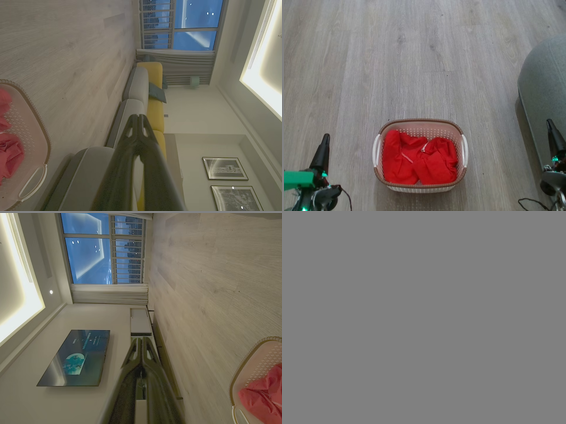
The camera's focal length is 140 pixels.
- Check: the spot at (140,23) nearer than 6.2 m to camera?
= yep
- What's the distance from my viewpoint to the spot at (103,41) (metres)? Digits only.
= 1.42
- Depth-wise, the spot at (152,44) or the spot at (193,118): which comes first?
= spot at (193,118)
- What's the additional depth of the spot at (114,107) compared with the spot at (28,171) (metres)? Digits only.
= 1.41
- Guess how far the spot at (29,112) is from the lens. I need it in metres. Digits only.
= 0.42
